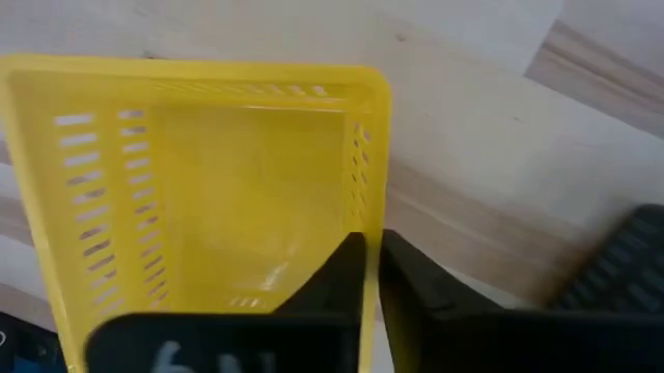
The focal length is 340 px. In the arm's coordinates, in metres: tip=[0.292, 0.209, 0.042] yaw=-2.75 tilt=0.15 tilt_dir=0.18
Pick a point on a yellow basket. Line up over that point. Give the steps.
Yellow basket: pixel (208, 187)
Where the gripper would land: (369, 244)
Offset right in the image ≈ -0.082 m
Offset up in the image ≈ -0.001 m
Image right, in the arm's axes = (cos(yaw), sin(yaw)) = (cos(-2.75), sin(-2.75)) = (-0.924, -0.382)
Image up, in the arm's axes = (-sin(yaw), cos(yaw)) = (0.382, -0.924)
Move = offset right * image right + offset up * image up = -0.082 * (-0.924, -0.382) + (-0.001) * (0.382, -0.924) = (0.075, 0.032) m
Target = tip + move = (0.292, 0.209) + (0.075, 0.032) = (0.367, 0.241) m
Distance to move = sqrt(0.075^2 + 0.032^2) = 0.082 m
Lined up before moving (within 0.02 m)? 0.082 >= 0.02, so no
